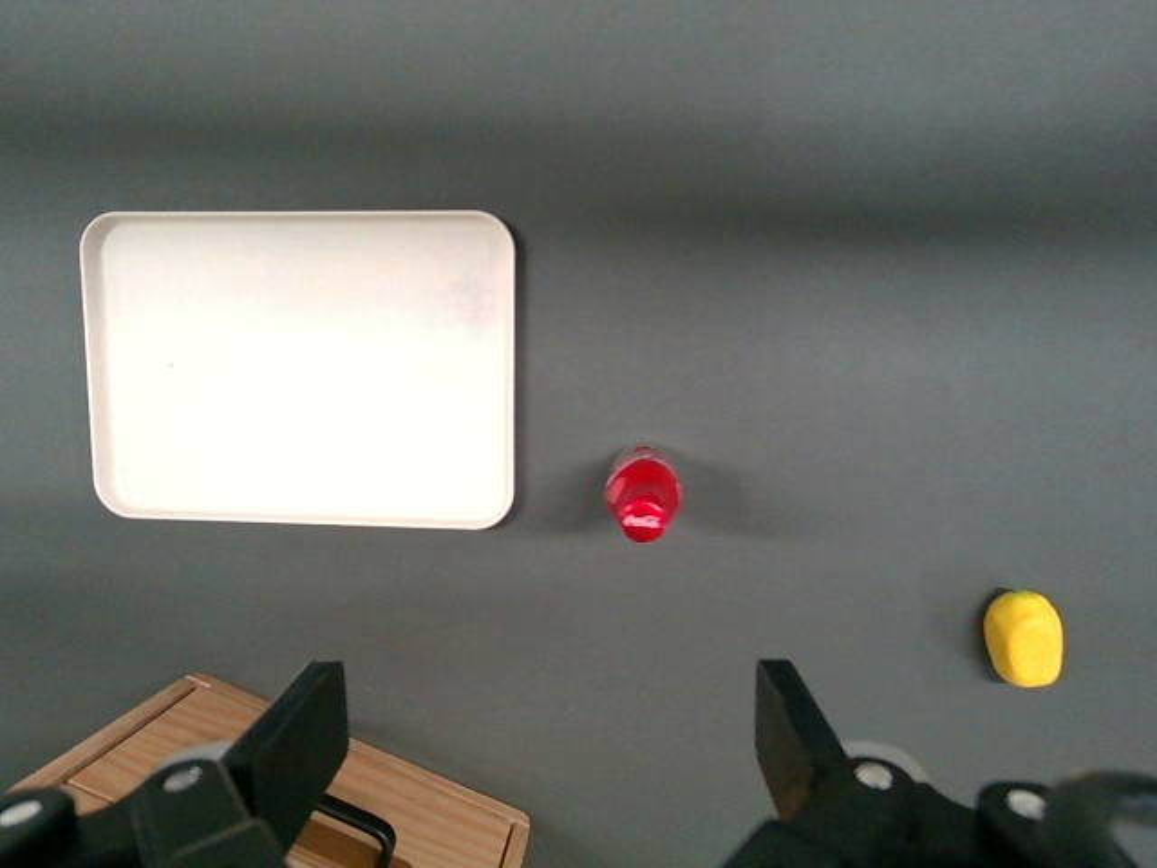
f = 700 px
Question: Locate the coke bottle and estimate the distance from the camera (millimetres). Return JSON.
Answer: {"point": [642, 492], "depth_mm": 432}

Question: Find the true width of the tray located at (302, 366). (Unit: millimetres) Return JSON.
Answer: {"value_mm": 267}

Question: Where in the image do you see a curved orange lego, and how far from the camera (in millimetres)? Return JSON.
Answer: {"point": null, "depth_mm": null}

